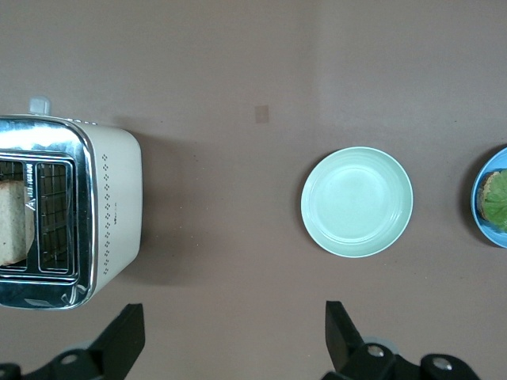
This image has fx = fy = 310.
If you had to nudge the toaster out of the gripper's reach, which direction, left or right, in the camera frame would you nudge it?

Left.

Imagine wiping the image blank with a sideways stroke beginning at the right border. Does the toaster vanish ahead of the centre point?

No.

